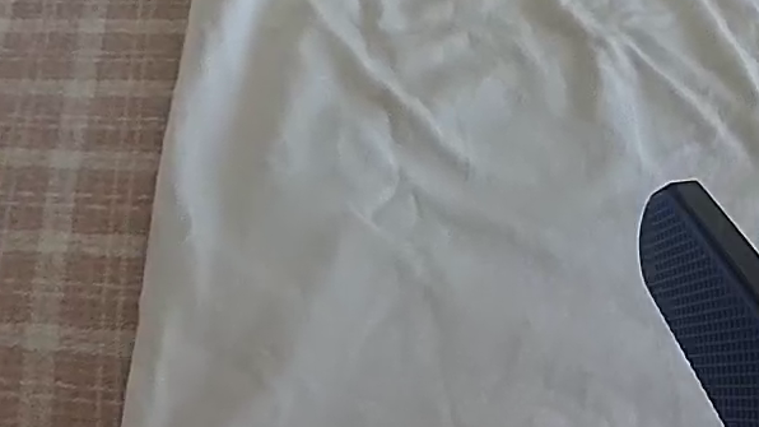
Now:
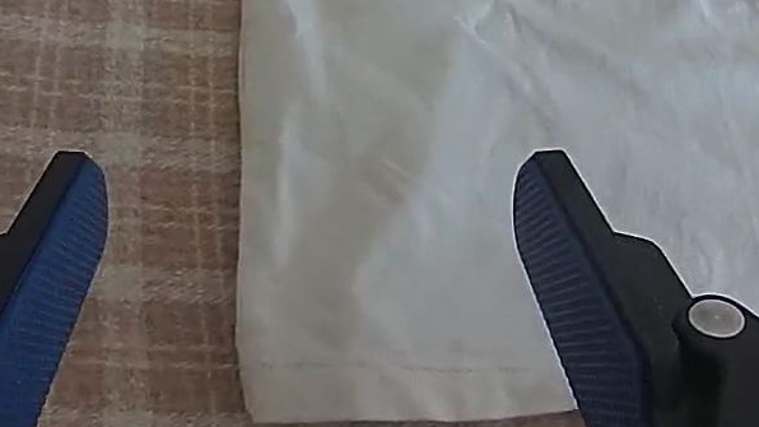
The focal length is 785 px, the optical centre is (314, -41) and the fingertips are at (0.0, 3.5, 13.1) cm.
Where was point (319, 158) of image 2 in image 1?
[195, 348]
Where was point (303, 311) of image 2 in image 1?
out of view
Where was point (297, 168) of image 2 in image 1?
[174, 358]
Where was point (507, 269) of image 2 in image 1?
out of view
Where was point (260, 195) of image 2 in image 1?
[141, 380]
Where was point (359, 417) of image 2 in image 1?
out of view
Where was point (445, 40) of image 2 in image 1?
[336, 231]
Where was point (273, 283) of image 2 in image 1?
out of view
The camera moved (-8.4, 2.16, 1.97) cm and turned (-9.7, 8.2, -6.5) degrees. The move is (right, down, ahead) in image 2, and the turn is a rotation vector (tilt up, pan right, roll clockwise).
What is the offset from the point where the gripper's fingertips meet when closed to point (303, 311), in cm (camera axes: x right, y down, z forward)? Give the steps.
In image 1: out of view, so can't triangulate
Depth by eye ≈ 18.6 cm
Right of the camera ≈ -0.3 cm
Down from the camera ≈ 9.0 cm
From the fingertips = (right, down, depth) - fingertips = (-0.3, 9.0, 18.6) - (0.0, 3.5, 13.1) = (-0.3, 5.5, 5.5) cm
Between the fingers? no
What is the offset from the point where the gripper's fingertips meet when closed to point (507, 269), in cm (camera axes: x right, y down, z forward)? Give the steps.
In image 1: out of view, so can't triangulate
Depth by eye ≈ 21.0 cm
Right of the camera ≈ 5.6 cm
Down from the camera ≈ 9.0 cm
From the fingertips = (right, down, depth) - fingertips = (5.6, 9.0, 21.0) - (0.0, 3.5, 13.1) = (5.6, 5.5, 7.9) cm
Between the fingers? no
